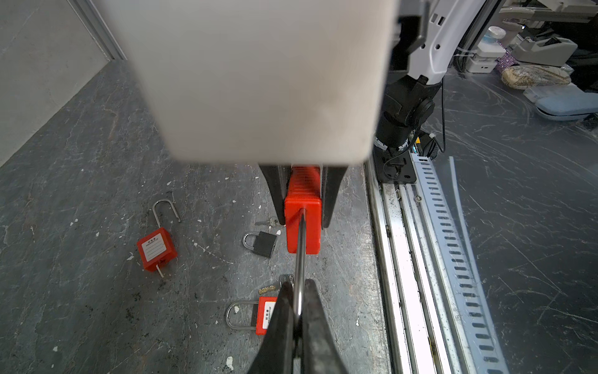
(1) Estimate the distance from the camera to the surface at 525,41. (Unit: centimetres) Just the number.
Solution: 59.7
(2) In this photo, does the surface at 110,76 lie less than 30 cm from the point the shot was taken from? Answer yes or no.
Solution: no
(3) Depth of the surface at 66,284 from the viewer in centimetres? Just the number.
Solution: 29.6
